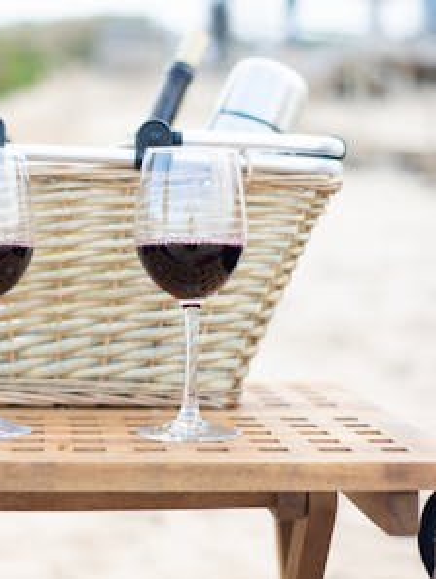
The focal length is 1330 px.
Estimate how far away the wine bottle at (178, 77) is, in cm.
162.1
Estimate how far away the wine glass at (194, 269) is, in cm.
132.2
